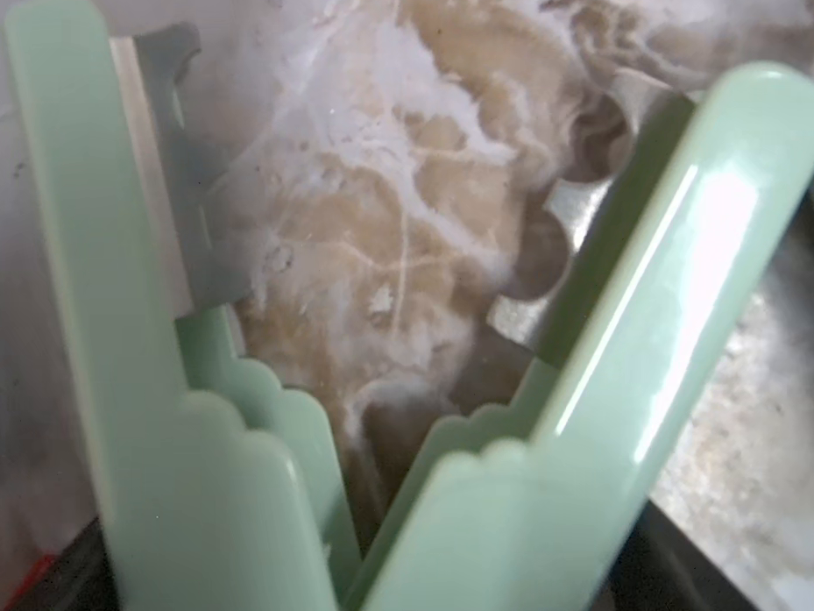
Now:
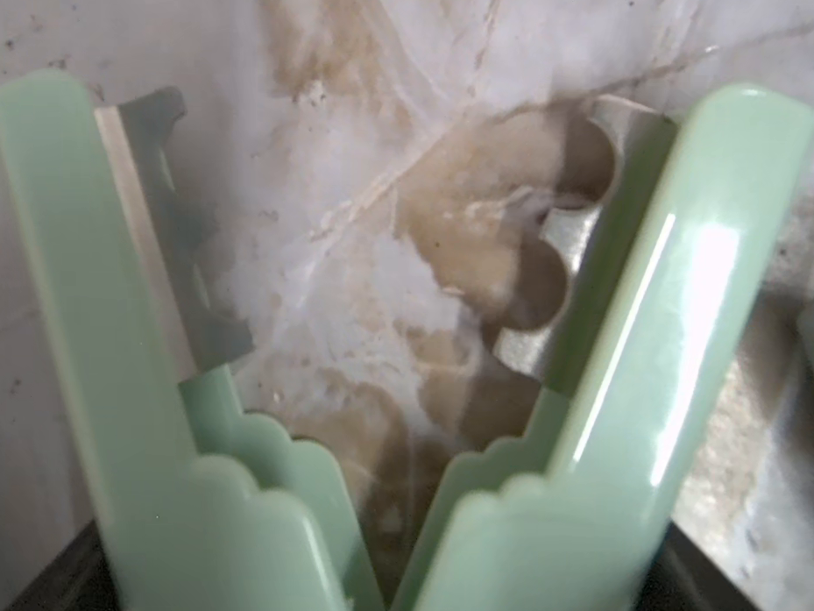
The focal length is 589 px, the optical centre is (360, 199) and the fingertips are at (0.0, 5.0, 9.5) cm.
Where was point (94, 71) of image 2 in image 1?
out of view
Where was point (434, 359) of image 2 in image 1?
[430, 144]
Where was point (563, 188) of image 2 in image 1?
out of view
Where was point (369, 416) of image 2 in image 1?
[364, 200]
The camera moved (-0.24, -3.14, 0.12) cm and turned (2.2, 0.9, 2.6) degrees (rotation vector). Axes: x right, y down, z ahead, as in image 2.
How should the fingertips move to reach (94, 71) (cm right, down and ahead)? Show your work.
Same point in image 1: out of view, so can't triangulate
Estimated depth ≈ 11.3 cm
Right of the camera ≈ -5.1 cm
Down from the camera ≈ -2.3 cm
From the fingertips = (right, down, depth) - fingertips = (-5.1, -2.3, 11.3) - (0.0, 5.0, 9.5) = (-5.1, -7.3, 1.8) cm
Is that point where the fingertips would close? no
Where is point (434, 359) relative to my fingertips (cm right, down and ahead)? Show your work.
Same point in image 1: (430, 144)
Lens distortion: small
Without the rotation = (430, 144) rotated by (-2.2, -0.9, -2.6) degrees = (418, 164)
Shift in y = 164 - 359 = -195 px
Pixels from centre = 164 - 199 = -35 px
Depth = (focal length · move down - pixels from centre · move ahead) / shift = (589 · (-3.14) - (-35) · 0.12) / (-195) = (-1849.46 - (-4.2)) / (-195) = -1845.26 / (-195) = 9.5 cm
Right of the camera ≈ 1.2 cm
Down from the camera ≈ 2.4 cm
From the fingertips = (right, down, depth) - fingertips = (1.2, 2.4, 9.5) - (0.0, 5.0, 9.5) = (1.2, -2.6, 0.0) cm
Is that point where the fingertips would close? no
